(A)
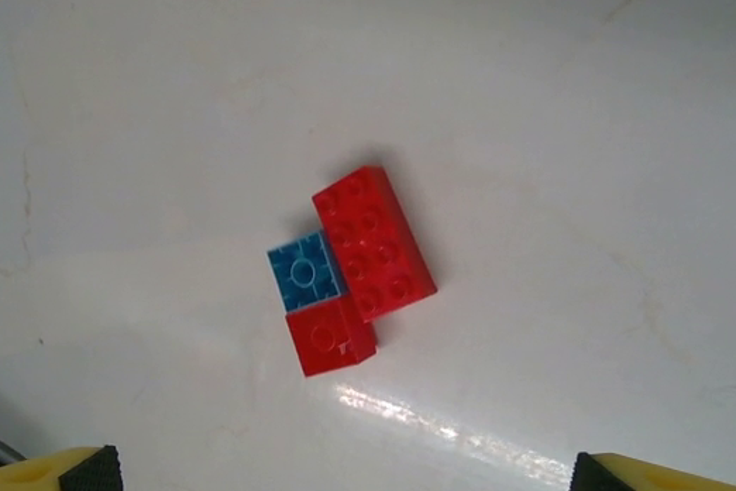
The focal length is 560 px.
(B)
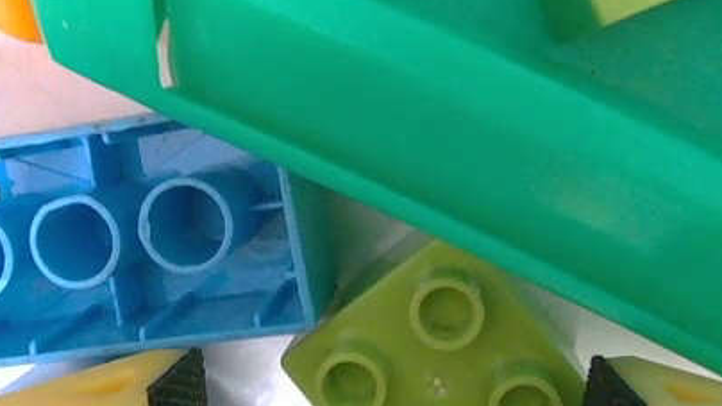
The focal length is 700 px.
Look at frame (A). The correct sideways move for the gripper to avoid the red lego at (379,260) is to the left.
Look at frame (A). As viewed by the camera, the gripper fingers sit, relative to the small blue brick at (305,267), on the right.
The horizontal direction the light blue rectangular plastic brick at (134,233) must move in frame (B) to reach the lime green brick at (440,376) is right.
